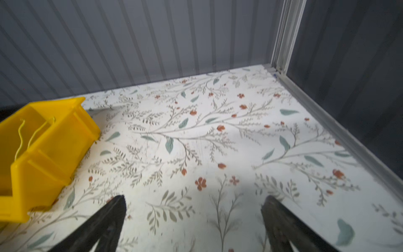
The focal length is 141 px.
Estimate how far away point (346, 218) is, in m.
0.15
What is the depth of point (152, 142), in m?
0.27
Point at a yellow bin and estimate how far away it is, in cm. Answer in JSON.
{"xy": [49, 148], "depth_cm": 19.9}
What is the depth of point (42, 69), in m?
0.45
